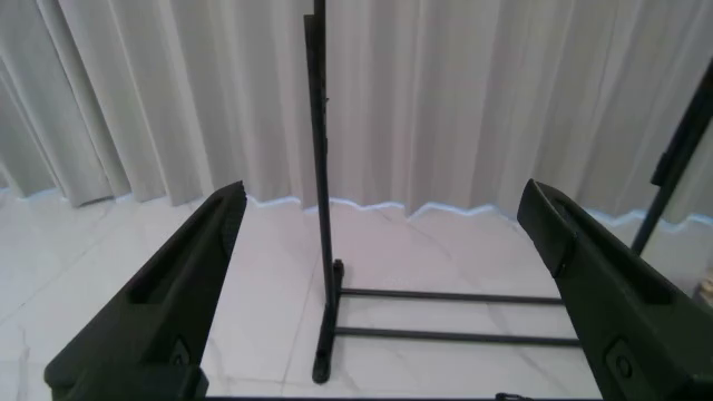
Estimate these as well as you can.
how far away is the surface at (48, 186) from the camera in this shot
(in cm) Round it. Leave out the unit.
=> 151
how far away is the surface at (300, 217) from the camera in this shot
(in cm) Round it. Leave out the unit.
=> 141
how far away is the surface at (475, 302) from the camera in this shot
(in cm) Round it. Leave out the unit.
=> 103
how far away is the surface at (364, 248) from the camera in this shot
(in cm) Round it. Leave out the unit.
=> 125
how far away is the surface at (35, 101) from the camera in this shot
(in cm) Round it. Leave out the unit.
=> 128
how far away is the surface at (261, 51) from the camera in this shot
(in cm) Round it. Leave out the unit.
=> 121
